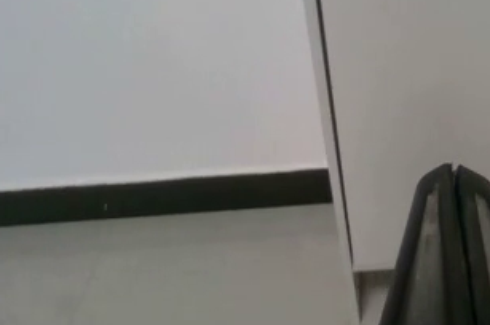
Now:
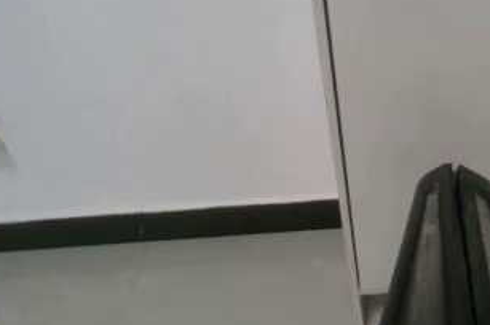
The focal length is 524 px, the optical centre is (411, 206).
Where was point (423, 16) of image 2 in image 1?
out of view
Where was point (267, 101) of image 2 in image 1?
[243, 46]
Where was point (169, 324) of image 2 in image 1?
[133, 311]
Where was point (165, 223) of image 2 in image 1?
[130, 197]
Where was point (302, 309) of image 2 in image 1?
[287, 294]
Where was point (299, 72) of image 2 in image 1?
[280, 10]
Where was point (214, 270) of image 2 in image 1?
[187, 250]
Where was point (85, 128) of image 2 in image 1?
[28, 79]
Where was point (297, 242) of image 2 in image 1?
[283, 219]
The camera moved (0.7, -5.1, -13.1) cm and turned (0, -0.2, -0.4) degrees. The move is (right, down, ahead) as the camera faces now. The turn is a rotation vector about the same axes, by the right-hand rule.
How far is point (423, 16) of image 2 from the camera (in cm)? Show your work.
In image 1: out of view, so can't triangulate
Estimated depth: about 48.1 cm
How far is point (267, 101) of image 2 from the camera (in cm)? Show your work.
In image 1: (243, 46)
Lens distortion: small
With the camera's turn undone = (243, 46) rotated by (0, 0.2, 0.4) degrees = (246, 45)
Shift in y = 45 - 101 = -56 px
Pixels from centre = 45 - 206 = -161 px
Depth = (focal length * move down - pixels from centre * move ahead) / shift = (524 * (-5.1) - (-161) * (-13.1)) / (-56) = (-2672.4 - 2109.1) / (-56) = -4781.5 / (-56) = 85.4 cm
